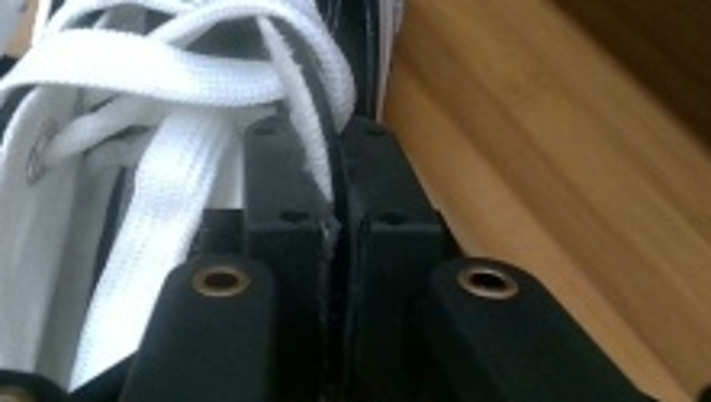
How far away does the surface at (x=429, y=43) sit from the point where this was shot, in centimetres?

23.7 centimetres

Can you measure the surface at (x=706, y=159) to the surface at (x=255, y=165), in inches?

7.4 inches

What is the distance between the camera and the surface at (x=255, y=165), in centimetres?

9.2 centimetres

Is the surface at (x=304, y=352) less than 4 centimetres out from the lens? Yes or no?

No

